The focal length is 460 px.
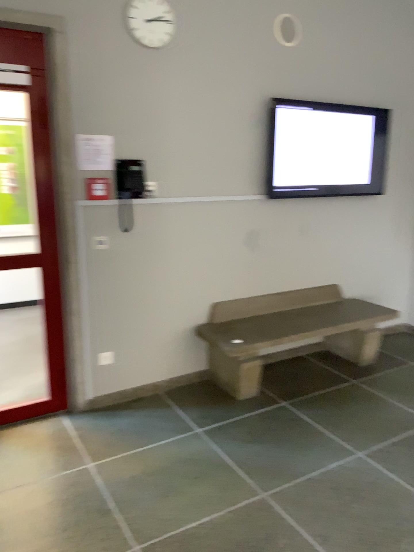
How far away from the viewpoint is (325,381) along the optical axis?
139 inches

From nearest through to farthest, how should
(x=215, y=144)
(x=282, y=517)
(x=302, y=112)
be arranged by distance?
(x=282, y=517)
(x=215, y=144)
(x=302, y=112)

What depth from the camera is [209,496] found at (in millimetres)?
2316

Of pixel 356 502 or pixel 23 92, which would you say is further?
pixel 23 92

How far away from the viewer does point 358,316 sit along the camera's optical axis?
12.4ft

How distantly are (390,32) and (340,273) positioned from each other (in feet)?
6.98

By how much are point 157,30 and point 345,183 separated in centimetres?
194

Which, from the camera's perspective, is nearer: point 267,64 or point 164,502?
point 164,502

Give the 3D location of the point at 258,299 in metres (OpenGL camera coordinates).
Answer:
(0.43, -0.25, -3.80)

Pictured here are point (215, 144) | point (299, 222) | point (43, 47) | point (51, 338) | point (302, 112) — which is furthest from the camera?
point (299, 222)

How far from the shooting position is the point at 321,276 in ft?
13.6

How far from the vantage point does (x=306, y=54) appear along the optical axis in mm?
3578

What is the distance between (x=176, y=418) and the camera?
304 cm

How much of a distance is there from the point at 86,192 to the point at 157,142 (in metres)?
0.60

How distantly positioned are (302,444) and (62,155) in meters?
2.27

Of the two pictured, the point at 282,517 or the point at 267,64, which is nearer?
the point at 282,517

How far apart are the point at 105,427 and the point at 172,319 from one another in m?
0.90

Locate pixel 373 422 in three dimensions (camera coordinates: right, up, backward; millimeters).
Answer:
(1081, -989, -2988)

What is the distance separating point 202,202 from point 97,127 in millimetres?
912

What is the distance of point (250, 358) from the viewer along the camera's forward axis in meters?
3.23

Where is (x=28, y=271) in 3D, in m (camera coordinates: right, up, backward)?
(-1.12, -0.01, -2.91)

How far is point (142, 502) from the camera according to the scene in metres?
2.27

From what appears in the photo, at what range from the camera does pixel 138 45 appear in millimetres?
2906
